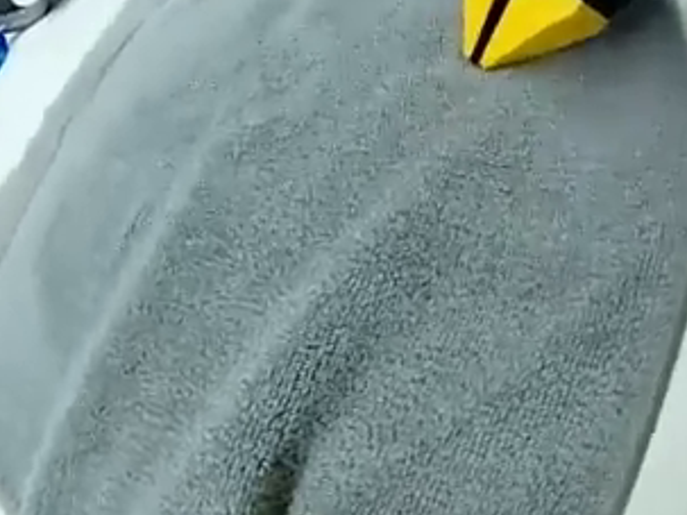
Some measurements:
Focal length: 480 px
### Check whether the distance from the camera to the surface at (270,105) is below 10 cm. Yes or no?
No

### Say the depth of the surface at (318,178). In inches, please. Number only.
6.3

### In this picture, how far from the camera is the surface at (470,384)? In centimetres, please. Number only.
11.3

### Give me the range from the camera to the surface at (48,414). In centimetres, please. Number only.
15.8

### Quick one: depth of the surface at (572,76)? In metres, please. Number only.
0.146

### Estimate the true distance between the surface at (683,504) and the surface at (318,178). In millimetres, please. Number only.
145

